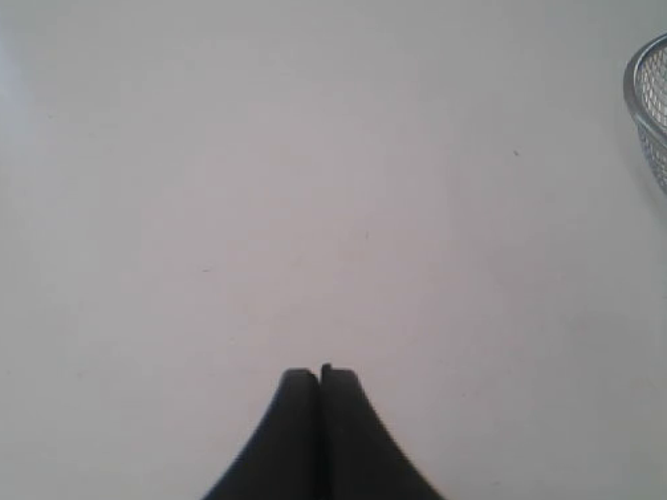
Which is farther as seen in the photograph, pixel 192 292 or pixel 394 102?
pixel 394 102

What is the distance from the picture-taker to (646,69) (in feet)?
1.27

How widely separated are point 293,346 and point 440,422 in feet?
0.23

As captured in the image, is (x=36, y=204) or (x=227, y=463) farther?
(x=36, y=204)

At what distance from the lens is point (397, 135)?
16.64 inches

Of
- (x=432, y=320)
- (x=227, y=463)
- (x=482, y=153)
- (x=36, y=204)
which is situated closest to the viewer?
(x=227, y=463)

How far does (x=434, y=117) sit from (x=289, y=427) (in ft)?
1.23

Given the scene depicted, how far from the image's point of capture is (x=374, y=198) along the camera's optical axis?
372 millimetres

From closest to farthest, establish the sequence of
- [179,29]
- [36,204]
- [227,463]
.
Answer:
[227,463], [36,204], [179,29]

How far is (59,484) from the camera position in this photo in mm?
237

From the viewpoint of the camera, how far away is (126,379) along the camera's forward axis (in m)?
0.27

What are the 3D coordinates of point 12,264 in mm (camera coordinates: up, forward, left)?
(-7, 325, 162)

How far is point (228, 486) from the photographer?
79 mm

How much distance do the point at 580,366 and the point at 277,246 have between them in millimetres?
153

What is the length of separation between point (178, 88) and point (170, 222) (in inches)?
6.23

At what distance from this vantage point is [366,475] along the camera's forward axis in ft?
0.27

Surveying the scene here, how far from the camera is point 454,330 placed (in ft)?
0.97

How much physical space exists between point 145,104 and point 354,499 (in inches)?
16.52

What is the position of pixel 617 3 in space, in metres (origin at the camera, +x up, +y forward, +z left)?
(0.217, 0.587, -0.249)

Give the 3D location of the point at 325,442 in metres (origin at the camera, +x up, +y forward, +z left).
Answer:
(-0.027, 0.091, 0.001)

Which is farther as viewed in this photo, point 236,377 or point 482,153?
point 482,153

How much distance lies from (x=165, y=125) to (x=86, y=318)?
175 millimetres

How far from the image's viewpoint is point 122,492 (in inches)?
9.26
